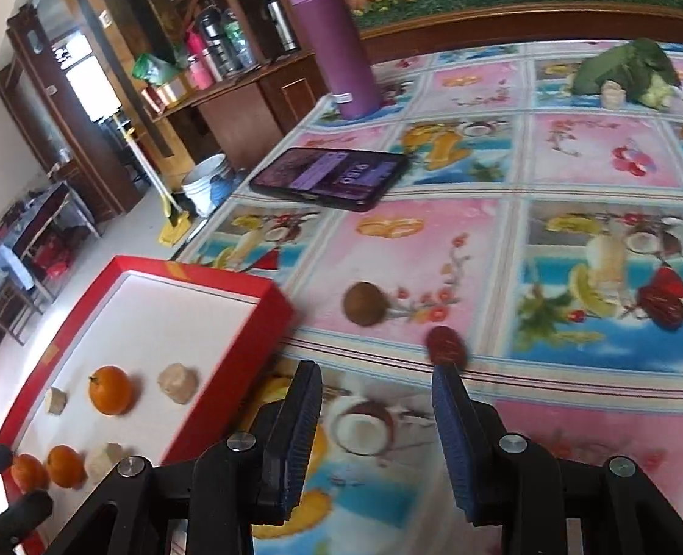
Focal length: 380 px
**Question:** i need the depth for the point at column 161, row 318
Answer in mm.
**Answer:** 285 mm.

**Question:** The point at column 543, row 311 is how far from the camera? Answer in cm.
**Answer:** 17.9 cm.

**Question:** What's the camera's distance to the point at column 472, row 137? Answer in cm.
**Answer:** 32.6 cm.

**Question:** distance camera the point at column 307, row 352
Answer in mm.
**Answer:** 224 mm.

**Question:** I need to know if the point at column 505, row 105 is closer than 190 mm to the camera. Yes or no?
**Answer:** No.

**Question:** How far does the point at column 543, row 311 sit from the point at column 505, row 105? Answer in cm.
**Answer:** 28.0 cm.

